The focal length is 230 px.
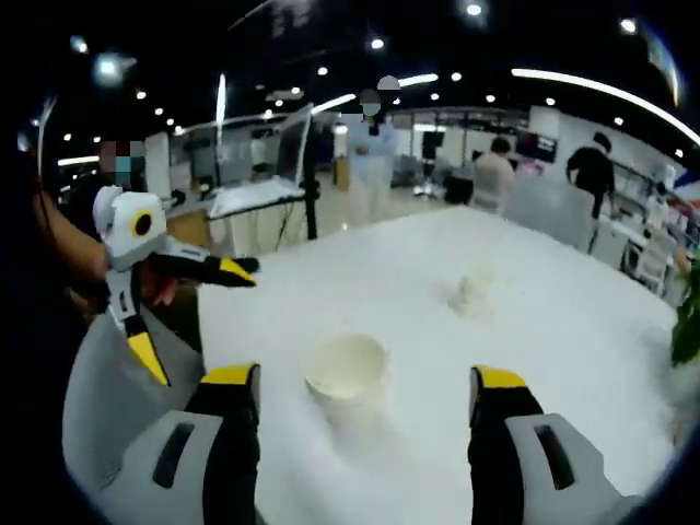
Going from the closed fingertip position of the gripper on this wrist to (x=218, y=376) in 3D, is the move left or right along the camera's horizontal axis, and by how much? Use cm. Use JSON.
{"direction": "left", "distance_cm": 7.2}

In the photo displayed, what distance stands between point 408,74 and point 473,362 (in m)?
5.059

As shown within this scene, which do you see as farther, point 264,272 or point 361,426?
point 264,272

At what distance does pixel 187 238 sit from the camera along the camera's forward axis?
4.818 feet

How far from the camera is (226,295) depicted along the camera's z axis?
1.419ft

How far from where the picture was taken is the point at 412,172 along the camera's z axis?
5215 millimetres

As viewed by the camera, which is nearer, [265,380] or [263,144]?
[265,380]

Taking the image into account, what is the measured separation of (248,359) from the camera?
293mm

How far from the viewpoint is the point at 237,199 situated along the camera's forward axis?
0.603 m

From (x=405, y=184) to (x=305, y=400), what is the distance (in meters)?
5.745

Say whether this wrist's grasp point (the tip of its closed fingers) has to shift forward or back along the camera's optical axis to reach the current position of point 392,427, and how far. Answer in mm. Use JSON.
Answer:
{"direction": "forward", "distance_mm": 85}

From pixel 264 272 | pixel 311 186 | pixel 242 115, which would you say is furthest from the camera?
pixel 242 115

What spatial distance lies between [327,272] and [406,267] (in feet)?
0.599

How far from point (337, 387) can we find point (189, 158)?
6166 millimetres

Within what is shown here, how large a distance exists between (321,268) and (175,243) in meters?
0.348

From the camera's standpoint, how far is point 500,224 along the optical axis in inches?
34.42

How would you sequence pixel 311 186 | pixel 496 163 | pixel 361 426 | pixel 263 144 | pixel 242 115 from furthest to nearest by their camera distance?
pixel 263 144, pixel 242 115, pixel 496 163, pixel 311 186, pixel 361 426

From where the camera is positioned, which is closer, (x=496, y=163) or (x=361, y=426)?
(x=361, y=426)

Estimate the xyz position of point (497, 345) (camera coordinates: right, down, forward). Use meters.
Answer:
(0.217, 0.127, 0.310)

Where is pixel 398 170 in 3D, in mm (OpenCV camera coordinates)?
(925, -2361, 5341)

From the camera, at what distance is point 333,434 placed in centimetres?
20.4

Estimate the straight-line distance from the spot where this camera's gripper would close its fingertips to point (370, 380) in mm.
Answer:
53

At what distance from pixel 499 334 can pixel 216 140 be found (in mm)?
6214

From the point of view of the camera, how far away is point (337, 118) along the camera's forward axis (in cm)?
488.4

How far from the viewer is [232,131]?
4356 mm

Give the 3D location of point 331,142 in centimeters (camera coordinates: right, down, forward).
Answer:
(-73.2, -308.8, 521.7)

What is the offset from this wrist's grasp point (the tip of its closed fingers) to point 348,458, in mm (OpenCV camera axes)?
(-24, 144, 50)
